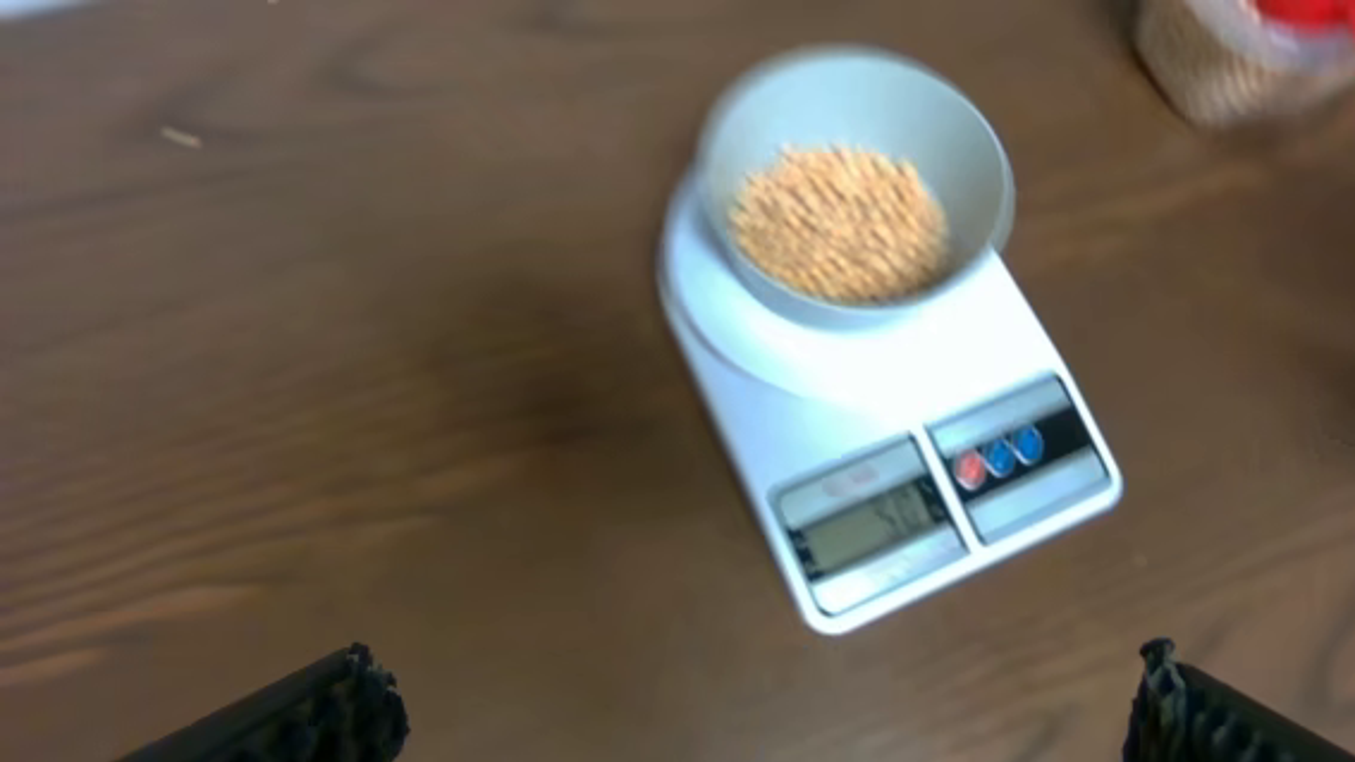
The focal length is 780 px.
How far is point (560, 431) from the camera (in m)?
0.345
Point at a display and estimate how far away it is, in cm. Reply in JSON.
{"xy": [890, 517], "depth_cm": 32.1}
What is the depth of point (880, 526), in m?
0.320
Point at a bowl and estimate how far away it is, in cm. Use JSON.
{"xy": [842, 94], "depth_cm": 32.8}
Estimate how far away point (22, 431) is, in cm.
33.1
